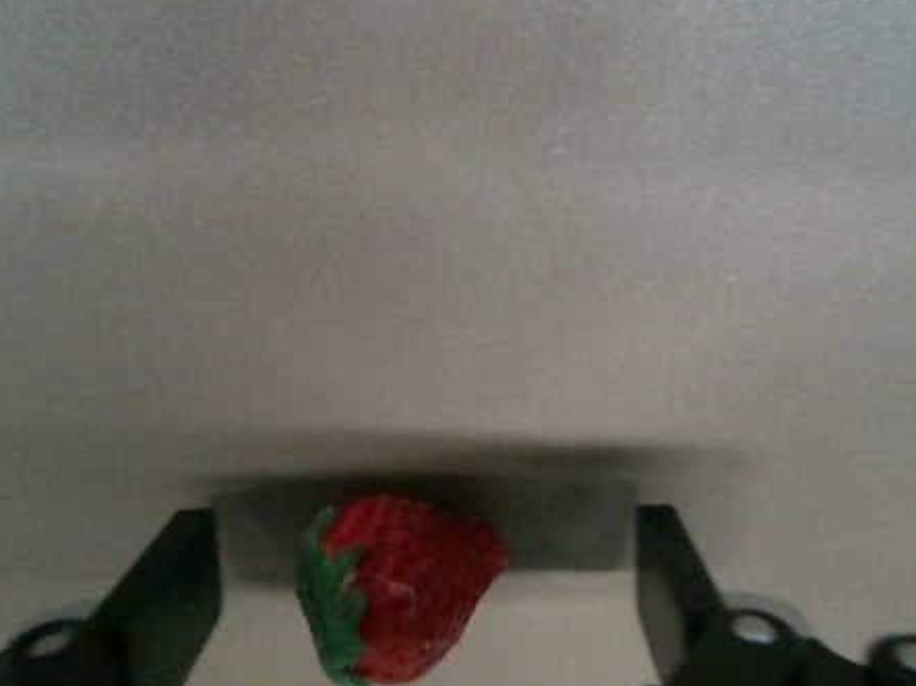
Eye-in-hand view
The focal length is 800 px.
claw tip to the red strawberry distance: 0.03 m.
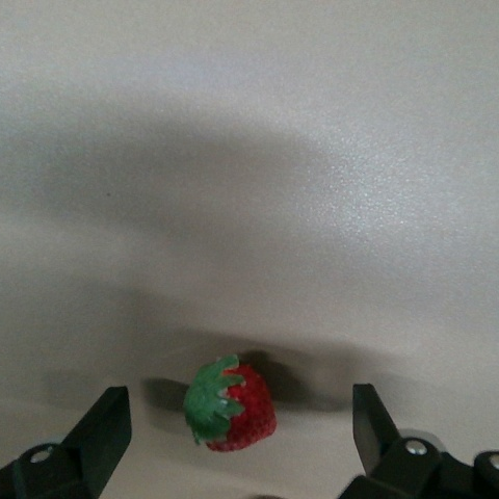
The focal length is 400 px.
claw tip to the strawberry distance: 0.03 m.
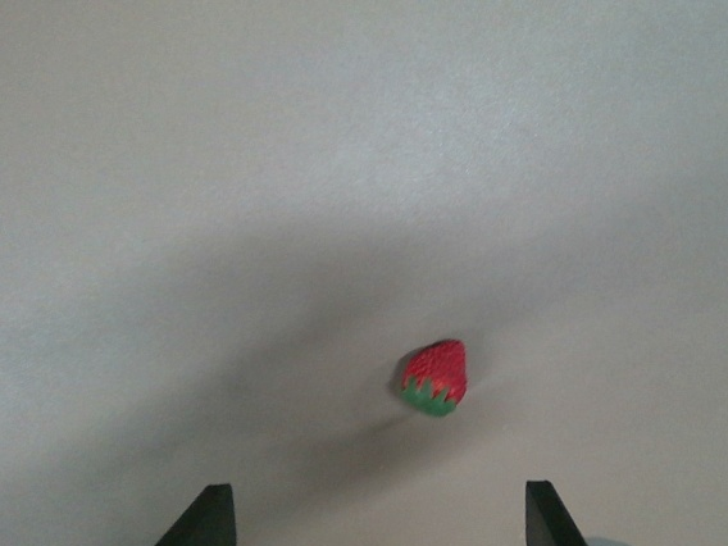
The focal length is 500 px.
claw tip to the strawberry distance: 0.08 m.
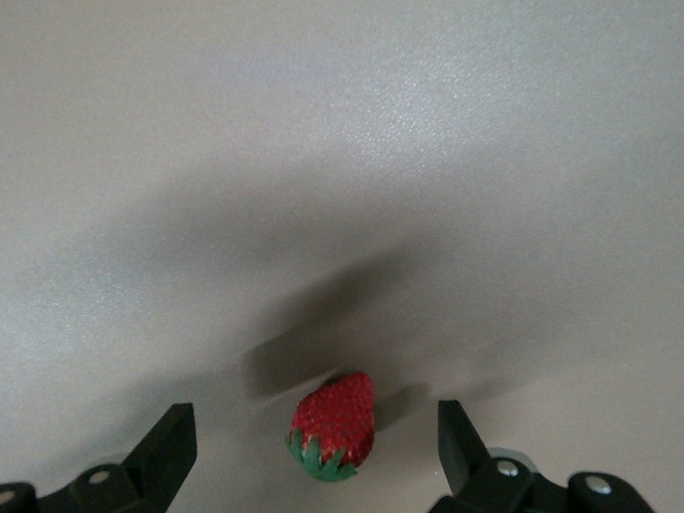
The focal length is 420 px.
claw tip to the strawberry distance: 0.02 m.
